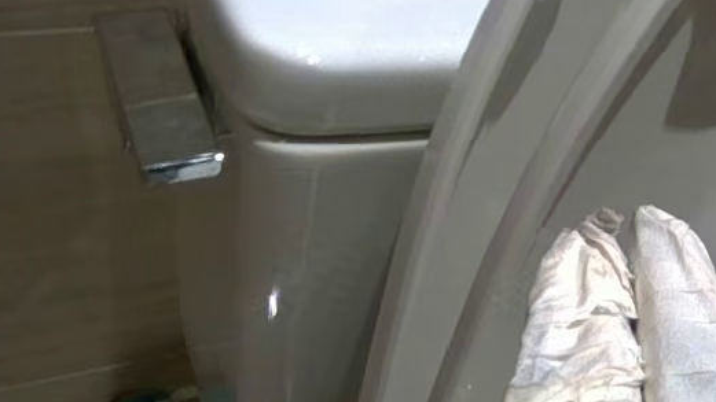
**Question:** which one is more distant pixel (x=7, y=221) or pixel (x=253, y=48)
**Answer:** pixel (x=7, y=221)

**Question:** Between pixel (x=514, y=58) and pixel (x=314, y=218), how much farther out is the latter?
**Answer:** 6.5 centimeters

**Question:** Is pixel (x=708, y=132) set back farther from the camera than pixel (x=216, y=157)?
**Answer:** no

